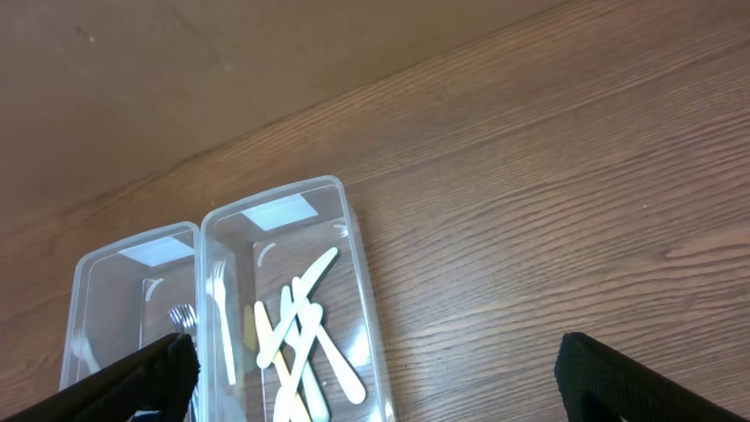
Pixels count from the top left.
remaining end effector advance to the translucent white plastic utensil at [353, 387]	0.24 m
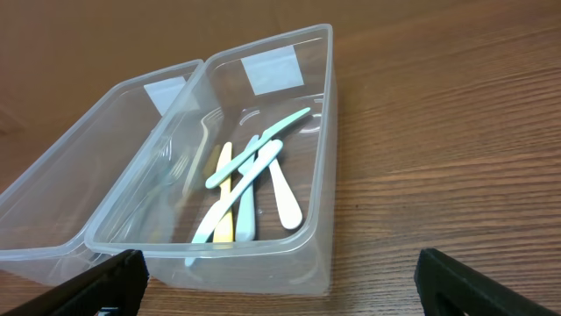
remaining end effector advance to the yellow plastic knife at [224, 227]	0.17 m
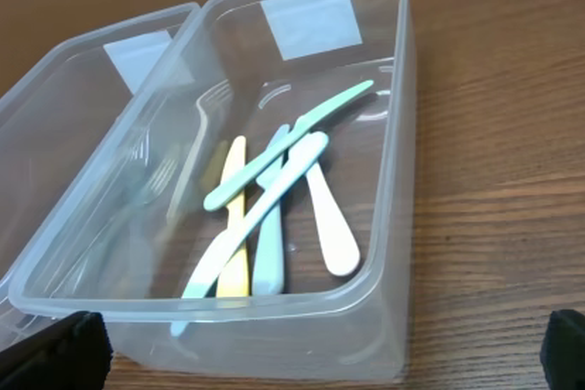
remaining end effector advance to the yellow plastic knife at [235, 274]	0.17 m
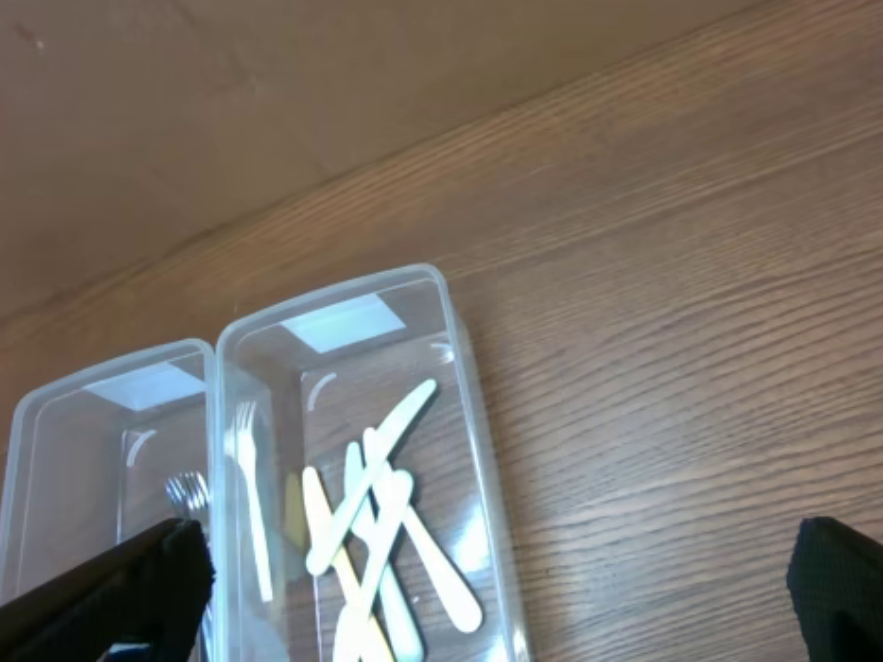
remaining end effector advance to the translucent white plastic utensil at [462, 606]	0.24 m
